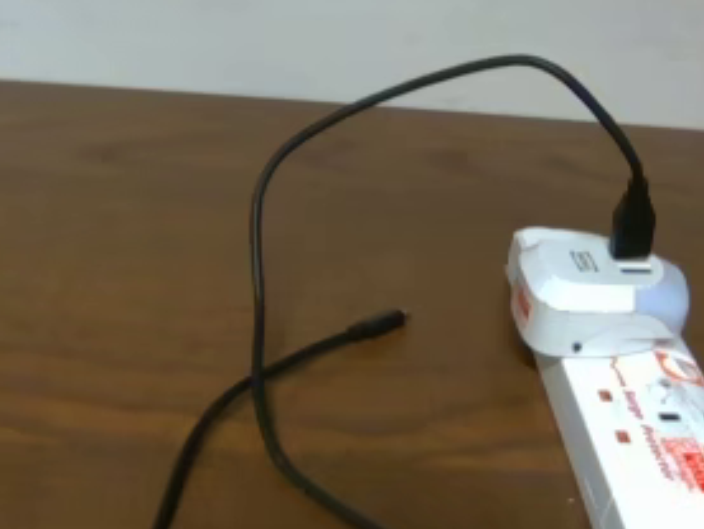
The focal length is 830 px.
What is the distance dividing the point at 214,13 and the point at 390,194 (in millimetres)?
193

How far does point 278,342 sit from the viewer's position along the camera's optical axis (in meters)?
0.385

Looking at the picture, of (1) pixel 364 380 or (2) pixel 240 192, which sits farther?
(2) pixel 240 192

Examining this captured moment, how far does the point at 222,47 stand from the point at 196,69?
2.6 centimetres

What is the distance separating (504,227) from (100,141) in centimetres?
27.0

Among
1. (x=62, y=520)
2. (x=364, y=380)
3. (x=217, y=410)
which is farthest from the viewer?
(x=364, y=380)

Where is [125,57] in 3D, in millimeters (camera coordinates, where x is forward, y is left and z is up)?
(594, 166, 152)

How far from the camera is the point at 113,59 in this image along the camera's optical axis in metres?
0.595

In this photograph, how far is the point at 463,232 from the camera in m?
0.480

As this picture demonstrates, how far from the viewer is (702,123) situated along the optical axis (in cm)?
62.9

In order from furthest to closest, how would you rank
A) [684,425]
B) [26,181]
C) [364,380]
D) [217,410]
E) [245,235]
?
[26,181]
[245,235]
[364,380]
[217,410]
[684,425]

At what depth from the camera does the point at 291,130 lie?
57.8 centimetres

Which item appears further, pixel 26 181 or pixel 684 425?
pixel 26 181

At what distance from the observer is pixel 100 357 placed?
36.6 centimetres

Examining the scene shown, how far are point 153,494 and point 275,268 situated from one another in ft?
0.516

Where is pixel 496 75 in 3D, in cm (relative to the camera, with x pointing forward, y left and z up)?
(61.1, -10.7, 14.1)

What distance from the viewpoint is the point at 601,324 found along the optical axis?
1.138ft

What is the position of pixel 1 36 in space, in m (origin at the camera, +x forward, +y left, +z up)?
(0.584, 0.254, 0.165)

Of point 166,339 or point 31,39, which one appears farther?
point 31,39

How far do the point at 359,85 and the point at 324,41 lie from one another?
0.139 ft

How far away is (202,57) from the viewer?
595 millimetres

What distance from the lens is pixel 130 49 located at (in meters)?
0.591

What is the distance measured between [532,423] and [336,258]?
5.72 inches
